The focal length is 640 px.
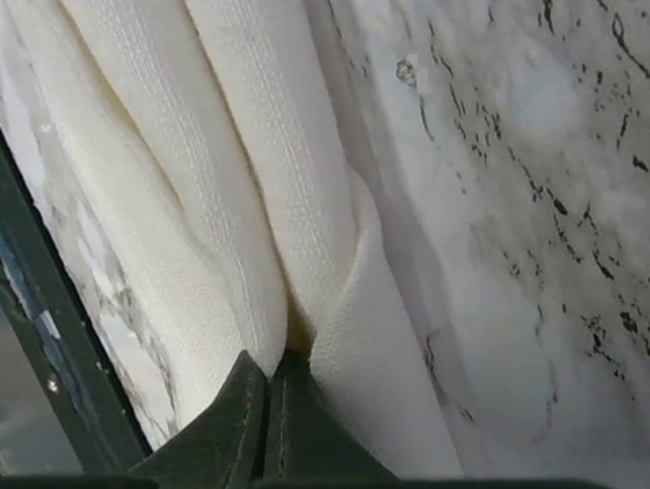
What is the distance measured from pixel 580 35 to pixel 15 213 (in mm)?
289

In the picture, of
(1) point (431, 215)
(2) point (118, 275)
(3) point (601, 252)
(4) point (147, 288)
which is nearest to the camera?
(3) point (601, 252)

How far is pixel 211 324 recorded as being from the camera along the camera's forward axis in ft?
0.481

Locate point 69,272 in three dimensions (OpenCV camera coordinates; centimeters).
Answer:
(-11.1, 1.2, 27.4)

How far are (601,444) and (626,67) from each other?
0.061 meters

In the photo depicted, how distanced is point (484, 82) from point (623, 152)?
0.073 feet

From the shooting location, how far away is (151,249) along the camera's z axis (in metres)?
0.148

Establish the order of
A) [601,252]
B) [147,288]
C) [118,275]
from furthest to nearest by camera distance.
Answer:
[118,275], [147,288], [601,252]

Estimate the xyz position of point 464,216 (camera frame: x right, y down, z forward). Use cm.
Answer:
(2.3, -0.5, 10.9)

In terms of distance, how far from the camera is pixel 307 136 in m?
0.117

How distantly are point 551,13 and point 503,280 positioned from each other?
0.042 metres

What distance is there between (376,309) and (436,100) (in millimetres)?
41

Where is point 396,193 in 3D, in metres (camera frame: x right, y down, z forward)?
(0.013, -0.009, 0.118)

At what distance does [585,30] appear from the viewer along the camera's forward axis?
0.274 ft

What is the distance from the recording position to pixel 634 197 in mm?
87

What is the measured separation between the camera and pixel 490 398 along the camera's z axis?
12.0 centimetres

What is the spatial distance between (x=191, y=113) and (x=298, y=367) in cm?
5.4

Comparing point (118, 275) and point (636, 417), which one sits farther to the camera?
point (118, 275)

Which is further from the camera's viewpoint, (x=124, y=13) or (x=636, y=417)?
(x=124, y=13)

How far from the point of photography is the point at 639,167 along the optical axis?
85mm

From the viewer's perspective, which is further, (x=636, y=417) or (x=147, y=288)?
(x=147, y=288)

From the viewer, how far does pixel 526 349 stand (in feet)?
0.360

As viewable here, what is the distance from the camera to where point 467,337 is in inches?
4.67
